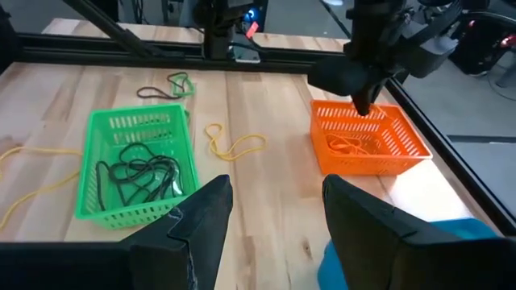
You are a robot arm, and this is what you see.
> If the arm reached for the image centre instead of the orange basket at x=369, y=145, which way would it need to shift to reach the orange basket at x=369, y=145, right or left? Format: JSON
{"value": "right"}
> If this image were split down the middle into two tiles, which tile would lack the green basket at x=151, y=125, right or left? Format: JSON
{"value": "right"}
